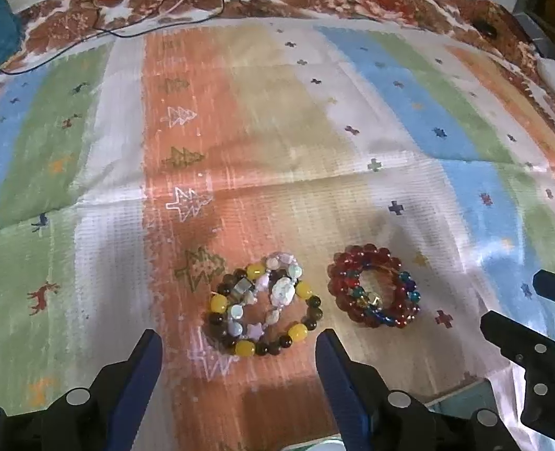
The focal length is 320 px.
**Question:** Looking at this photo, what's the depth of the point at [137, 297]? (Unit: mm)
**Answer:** Approx. 221 millimetres.

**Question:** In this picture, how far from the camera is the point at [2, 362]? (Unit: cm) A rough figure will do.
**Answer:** Approx. 17 centimetres.

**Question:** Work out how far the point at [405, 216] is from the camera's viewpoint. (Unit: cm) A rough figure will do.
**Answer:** Approx. 30 centimetres.

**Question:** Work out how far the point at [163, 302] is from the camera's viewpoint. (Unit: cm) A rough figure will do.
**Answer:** Approx. 22 centimetres.

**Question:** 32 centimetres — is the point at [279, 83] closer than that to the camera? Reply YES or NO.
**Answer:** NO.

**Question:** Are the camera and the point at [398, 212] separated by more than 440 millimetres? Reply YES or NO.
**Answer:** NO.

